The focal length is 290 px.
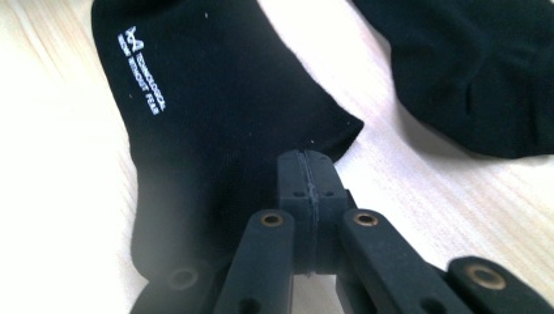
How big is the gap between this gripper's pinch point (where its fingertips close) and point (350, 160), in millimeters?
25

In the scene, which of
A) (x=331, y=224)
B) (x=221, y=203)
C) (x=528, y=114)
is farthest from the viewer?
(x=528, y=114)

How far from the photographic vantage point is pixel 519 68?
0.431 feet

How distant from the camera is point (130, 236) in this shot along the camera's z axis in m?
0.116

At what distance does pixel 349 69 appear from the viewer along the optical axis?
0.135 meters

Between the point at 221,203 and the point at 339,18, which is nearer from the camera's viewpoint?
the point at 221,203

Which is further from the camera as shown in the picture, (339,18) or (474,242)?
(339,18)

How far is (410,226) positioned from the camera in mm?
112

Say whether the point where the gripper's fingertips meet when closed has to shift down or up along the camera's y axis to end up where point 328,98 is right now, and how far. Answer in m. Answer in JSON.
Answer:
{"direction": "up", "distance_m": 0.033}

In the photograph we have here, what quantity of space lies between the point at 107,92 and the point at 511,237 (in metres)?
0.187

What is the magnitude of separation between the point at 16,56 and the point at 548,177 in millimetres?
257

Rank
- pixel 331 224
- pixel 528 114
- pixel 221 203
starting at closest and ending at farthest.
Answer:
pixel 331 224 < pixel 221 203 < pixel 528 114

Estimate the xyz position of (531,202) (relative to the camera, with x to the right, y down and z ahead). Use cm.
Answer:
(10.2, 1.8, 11.3)

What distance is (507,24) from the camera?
0.458 feet

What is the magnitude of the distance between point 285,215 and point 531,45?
15.3cm

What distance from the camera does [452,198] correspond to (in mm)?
115

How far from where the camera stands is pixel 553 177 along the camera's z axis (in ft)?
0.379

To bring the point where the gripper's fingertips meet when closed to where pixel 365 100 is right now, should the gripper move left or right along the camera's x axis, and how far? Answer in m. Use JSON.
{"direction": "right", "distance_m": 0.032}

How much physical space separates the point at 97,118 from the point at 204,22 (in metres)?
0.068

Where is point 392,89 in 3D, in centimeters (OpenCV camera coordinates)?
(5.4, -3.1, 13.1)

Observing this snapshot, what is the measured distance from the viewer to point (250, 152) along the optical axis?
0.105 m

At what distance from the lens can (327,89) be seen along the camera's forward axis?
0.132m

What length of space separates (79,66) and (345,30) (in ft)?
0.448

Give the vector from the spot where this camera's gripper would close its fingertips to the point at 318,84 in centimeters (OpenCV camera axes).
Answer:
(1.1, -4.0, 2.1)

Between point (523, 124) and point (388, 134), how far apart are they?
2.31 inches

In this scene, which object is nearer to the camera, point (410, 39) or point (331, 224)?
point (331, 224)

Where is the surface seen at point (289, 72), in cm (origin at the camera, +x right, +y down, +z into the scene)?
(0.6, -3.8, 12.8)
